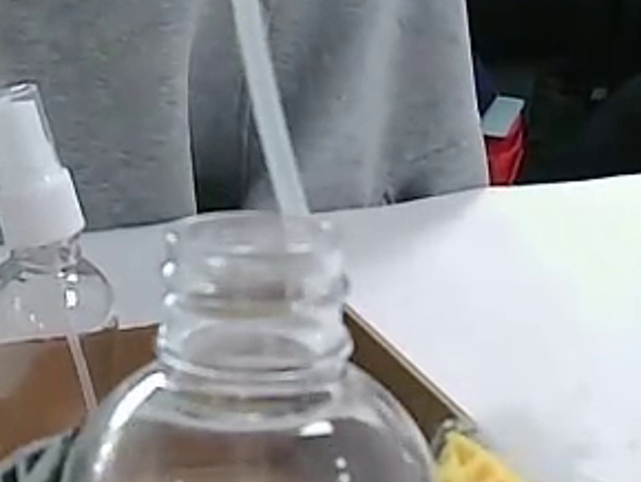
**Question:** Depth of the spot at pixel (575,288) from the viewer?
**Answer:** 484 mm.

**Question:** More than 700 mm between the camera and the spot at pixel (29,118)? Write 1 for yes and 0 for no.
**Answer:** 0

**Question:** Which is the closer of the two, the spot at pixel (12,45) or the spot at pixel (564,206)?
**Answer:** The spot at pixel (12,45).

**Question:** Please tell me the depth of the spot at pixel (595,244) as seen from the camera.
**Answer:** 531 mm.

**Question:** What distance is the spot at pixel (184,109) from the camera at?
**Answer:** 514 mm.

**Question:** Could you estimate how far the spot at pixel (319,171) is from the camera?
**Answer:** 576 mm.

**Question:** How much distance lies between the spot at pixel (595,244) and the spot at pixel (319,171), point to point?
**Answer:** 152 mm.

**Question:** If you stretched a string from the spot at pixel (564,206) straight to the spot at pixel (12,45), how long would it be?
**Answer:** 310 mm.

